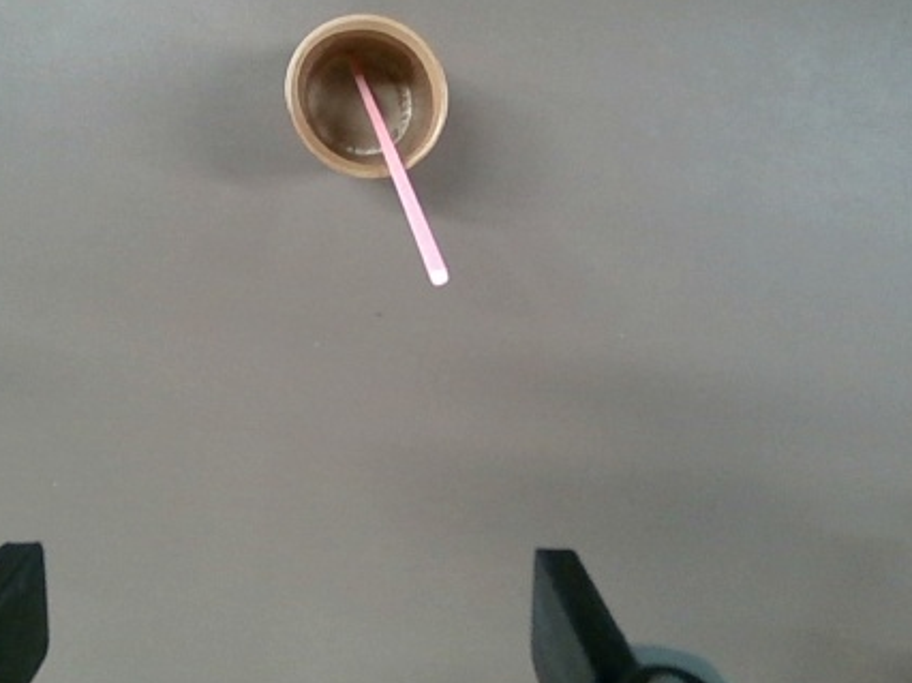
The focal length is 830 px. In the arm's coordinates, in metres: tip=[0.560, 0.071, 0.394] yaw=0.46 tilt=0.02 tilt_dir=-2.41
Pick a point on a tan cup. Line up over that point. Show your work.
Tan cup: at (401, 101)
Where the gripper would land: (341, 283)
Offset right in the picture ≈ 0.041 m
Offset up in the picture ≈ 0.118 m
Picture right, in the arm's axes = (cos(yaw), sin(yaw)) = (cos(0.46), sin(0.46)) = (0.896, 0.444)
Picture up, in the arm's axes = (-sin(yaw), cos(yaw)) = (-0.444, 0.896)
Move = offset right × picture right + offset up × picture up = 0.041 × (0.896, 0.444) + 0.118 × (-0.444, 0.896) = (-0.016, 0.124) m
Target = tip + move = (0.560, 0.071) + (-0.016, 0.124) = (0.544, 0.195) m
Length of the move = √((-0.016)² + 0.124²) = 0.125 m
Lined up before the move (within 0.02 m)? 0.125 ≥ 0.02, so no
